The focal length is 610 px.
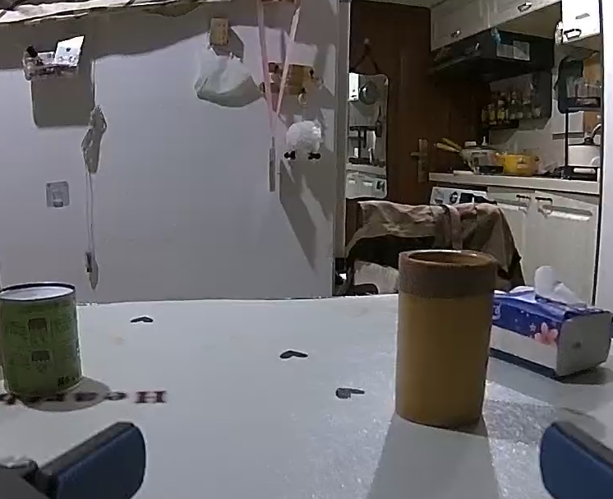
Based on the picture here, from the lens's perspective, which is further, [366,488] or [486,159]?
[486,159]

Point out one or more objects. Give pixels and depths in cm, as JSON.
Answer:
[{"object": "blue tissue pack", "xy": [552, 334], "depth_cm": 51.2}]

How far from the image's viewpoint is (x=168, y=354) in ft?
1.962

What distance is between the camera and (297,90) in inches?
55.60

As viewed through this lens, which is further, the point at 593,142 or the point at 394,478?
the point at 593,142

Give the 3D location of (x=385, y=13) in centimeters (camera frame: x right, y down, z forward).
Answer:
(47.2, -145.9, 356.7)

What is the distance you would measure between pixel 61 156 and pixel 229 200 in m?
0.417

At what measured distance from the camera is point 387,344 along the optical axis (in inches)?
25.27

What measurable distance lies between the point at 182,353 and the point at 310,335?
0.145m

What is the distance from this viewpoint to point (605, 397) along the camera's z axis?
467 mm

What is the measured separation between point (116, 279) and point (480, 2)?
2.494m

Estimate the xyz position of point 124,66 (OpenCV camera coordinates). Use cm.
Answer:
(-42.7, -42.7, 134.2)

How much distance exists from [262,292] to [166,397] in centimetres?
98.3

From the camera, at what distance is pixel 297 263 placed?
1.476m

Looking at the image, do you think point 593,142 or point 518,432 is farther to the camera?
point 593,142

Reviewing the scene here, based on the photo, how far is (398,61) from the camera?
3.626 metres

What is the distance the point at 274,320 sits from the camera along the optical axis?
0.735 metres

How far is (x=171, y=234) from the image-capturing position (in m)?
1.415
